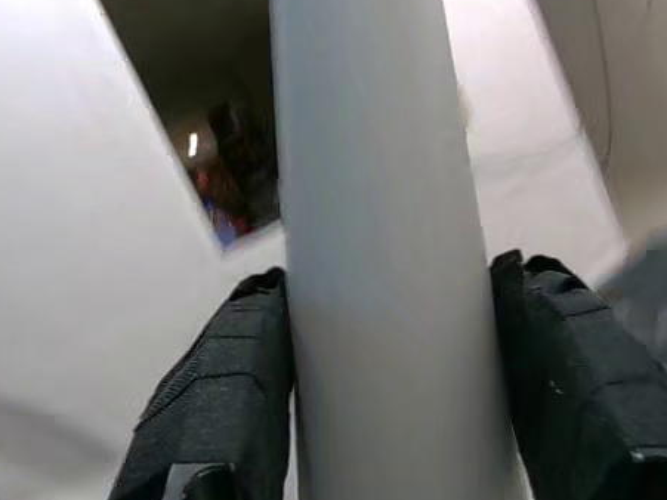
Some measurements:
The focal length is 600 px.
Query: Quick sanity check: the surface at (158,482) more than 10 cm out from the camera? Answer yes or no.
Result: No
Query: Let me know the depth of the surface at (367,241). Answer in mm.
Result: 87 mm
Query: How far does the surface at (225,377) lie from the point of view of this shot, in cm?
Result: 7.2 cm
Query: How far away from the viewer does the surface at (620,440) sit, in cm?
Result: 6.0 cm
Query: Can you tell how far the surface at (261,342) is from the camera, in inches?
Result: 3.1 in
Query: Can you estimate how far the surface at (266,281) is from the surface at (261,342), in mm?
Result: 18 mm
